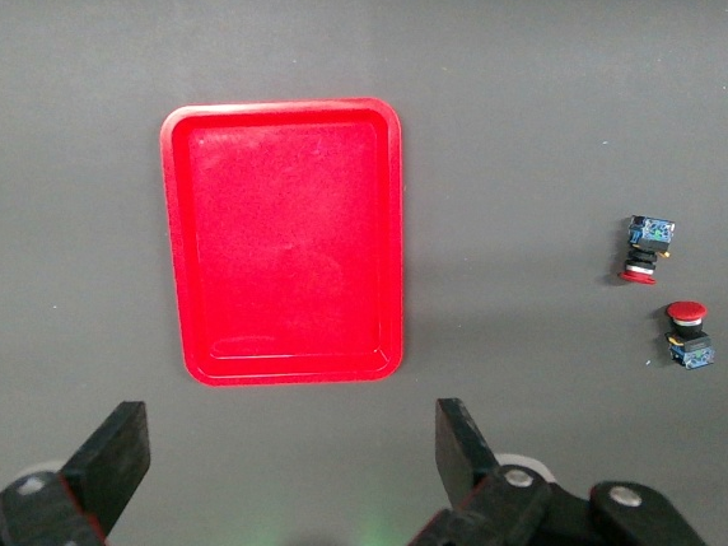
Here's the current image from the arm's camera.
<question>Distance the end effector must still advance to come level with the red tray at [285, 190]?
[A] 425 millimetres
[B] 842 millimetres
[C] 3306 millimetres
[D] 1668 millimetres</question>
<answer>A</answer>
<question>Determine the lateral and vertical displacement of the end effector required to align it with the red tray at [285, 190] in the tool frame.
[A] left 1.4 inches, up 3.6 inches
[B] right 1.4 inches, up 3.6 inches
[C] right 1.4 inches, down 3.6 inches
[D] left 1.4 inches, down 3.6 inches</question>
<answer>A</answer>
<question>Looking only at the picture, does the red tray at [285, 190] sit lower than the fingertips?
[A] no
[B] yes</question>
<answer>A</answer>
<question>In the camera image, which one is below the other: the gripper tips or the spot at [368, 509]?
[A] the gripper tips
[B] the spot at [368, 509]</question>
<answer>B</answer>
